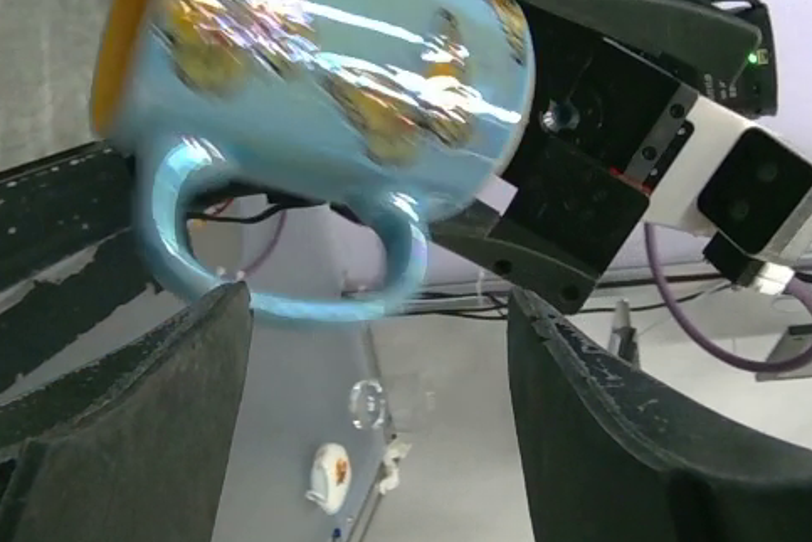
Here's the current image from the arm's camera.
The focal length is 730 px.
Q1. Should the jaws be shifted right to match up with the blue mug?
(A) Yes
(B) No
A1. B

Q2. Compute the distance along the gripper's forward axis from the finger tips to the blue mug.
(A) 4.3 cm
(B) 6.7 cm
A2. B

